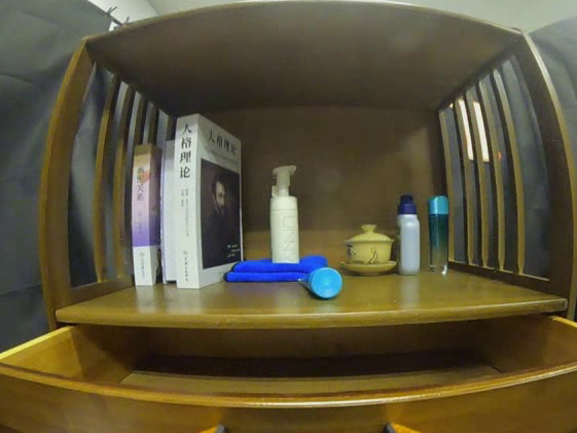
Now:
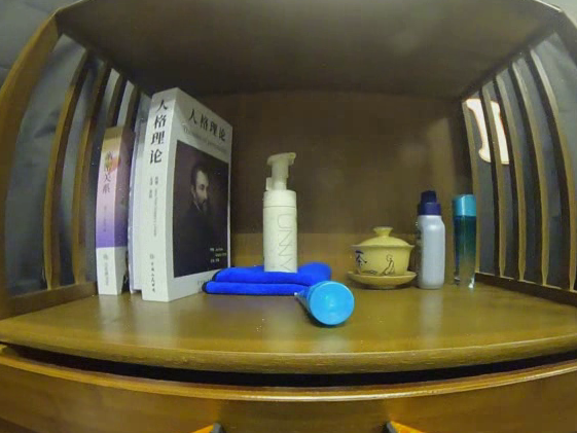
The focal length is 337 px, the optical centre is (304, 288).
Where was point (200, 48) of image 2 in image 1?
[212, 75]
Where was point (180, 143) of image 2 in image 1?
[203, 160]
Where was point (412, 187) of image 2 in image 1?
[395, 190]
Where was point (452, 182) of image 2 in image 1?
[429, 184]
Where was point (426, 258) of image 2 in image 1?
[404, 250]
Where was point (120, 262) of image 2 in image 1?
[155, 258]
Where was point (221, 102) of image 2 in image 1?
[230, 118]
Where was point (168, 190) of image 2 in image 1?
[196, 200]
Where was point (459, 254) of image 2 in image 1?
[433, 246]
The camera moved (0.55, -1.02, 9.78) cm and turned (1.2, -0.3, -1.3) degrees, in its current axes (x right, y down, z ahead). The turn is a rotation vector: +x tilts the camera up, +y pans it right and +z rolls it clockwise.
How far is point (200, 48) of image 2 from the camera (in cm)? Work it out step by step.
Match in image 1: (212, 75)
Lens distortion: too large to triangulate
Estimated depth ~ 31.3 cm
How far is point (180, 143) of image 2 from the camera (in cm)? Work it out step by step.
Match in image 1: (203, 160)
Lens distortion: too large to triangulate
Estimated depth ~ 31.4 cm
